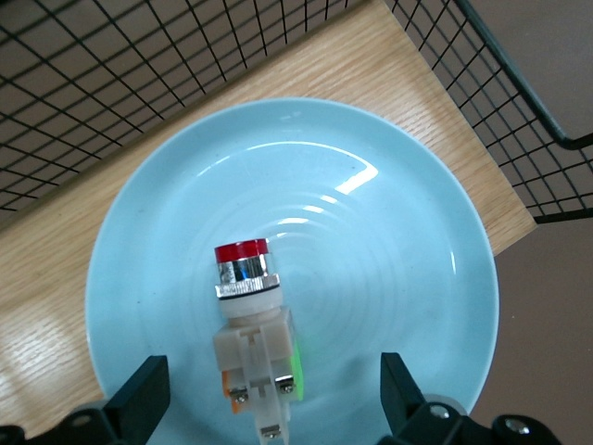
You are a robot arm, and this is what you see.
Operator: Depth reading at the red button at (x=243, y=266)?
Robot: 15.5 centimetres
Operator: Need depth of the spot at (x=9, y=272) from the camera.
Robot: 17.7 centimetres
Operator: For my depth test, please say which of the spot at (x=181, y=199) and the spot at (x=283, y=420) is the farther object.
Robot: the spot at (x=181, y=199)
Operator: How far is the red button at (x=243, y=266) located from the spot at (x=283, y=420)?
Robot: 6.5 centimetres
Operator: Depth reading at the spot at (x=317, y=85)?
Robot: 18.4 centimetres
Operator: How much distance separates the camera from the spot at (x=477, y=158)?
Robot: 18.3 centimetres
Operator: What's the camera's distance to the spot at (x=183, y=320)?
Robot: 17.4 centimetres
Operator: Estimate how far the spot at (x=181, y=199) lies from the spot at (x=9, y=272) in the physical scene.
Robot: 9.3 centimetres
